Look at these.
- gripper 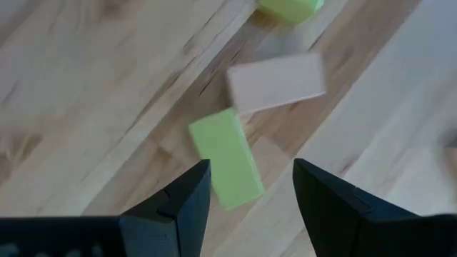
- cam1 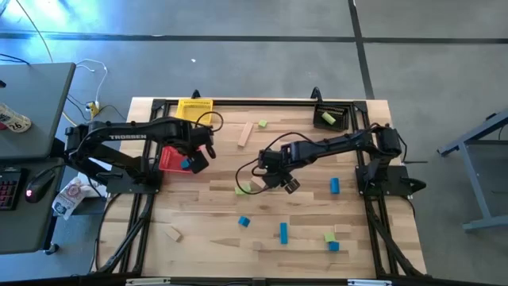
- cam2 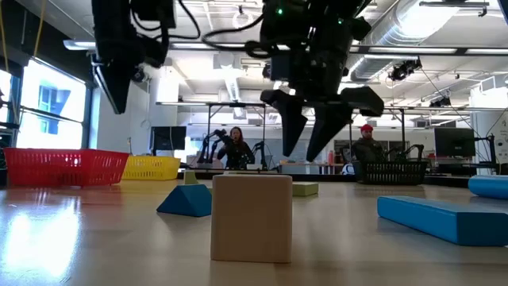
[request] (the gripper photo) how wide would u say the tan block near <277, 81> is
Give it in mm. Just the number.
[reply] 32
